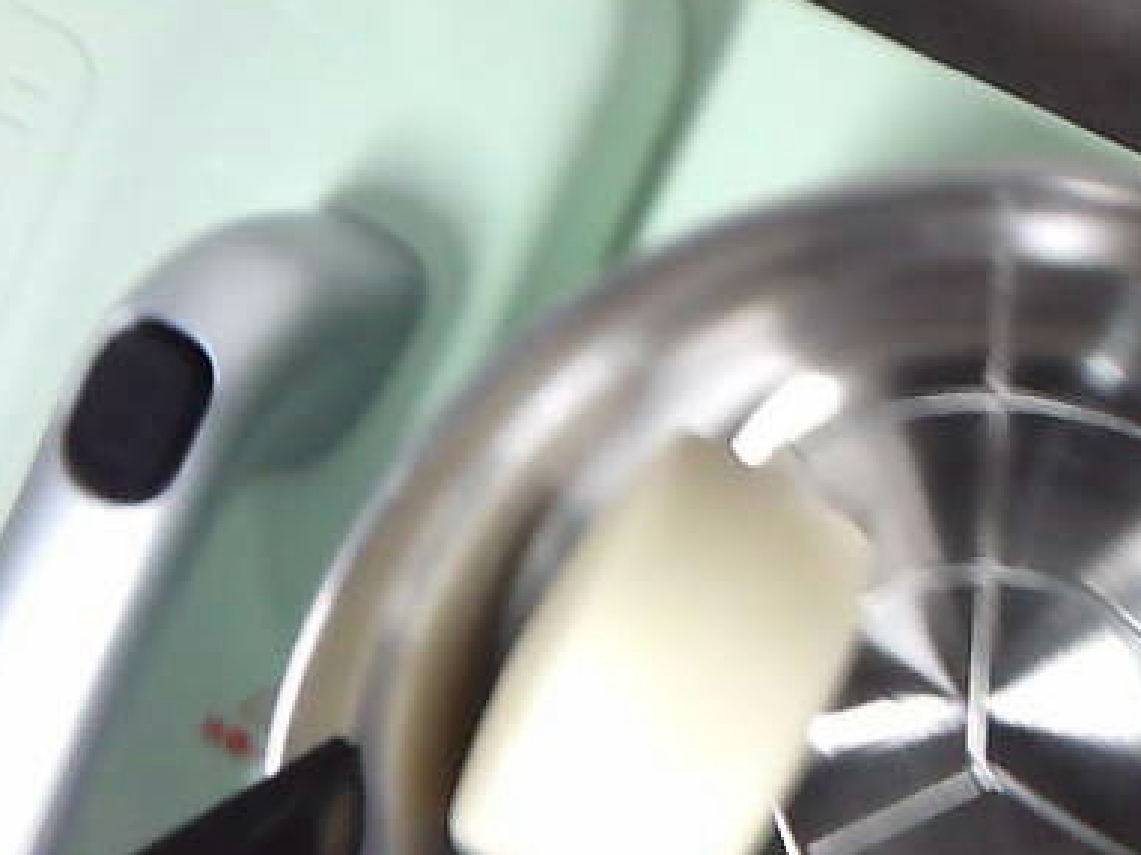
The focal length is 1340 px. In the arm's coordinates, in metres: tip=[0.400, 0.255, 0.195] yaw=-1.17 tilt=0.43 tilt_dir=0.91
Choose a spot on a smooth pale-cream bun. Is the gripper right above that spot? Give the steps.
Smooth pale-cream bun: at (659, 692)
Spot straight below the gripper: (840, 714)
Error right in the picture ≈ -0.019 m
Error up in the picture ≈ 0.003 m
Picture right, in the arm's axes = (cos(yaw), sin(yaw)) = (cos(-1.17), sin(-1.17)) = (0.390, -0.921)
Picture up, in the arm's axes = (-sin(yaw), cos(yaw)) = (0.921, 0.390)
Move = error right × picture right + error up × picture up = -0.019 × (0.390, -0.921) + 0.003 × (0.921, 0.390) = (-0.005, 0.019) m
Goal = tip + move = (0.400, 0.255) + (-0.005, 0.019) = (0.395, 0.274) m
Length of the move = √((-0.005)² + 0.019²) = 0.01965 m
Lined up (within 0.02 m)? 0.01965 < 0.02, so yes
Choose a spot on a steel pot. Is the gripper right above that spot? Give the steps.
Steel pot: at (1106, 641)
Spot straight below the gripper: (840, 714)
Error right in the picture ≈ 0.031 m
Error up in the picture ≈ 0.005 m
Picture right, in the arm's axes = (cos(yaw), sin(yaw)) = (cos(-1.17), sin(-1.17)) = (0.390, -0.921)
Picture up, in the arm's axes = (-sin(yaw), cos(yaw)) = (0.921, 0.390)
Move = error right × picture right + error up × picture up = 0.031 × (0.390, -0.921) + 0.005 × (0.921, 0.390) = (0.017, -0.027) m
Goal = tip + move = (0.400, 0.255) + (0.017, -0.027) = (0.417, 0.228) m
Length of the move = √(0.017² + (-0.027)²) = 0.032 m
Lined up (within 0.02 m)? 0.032 ≥ 0.02, so no
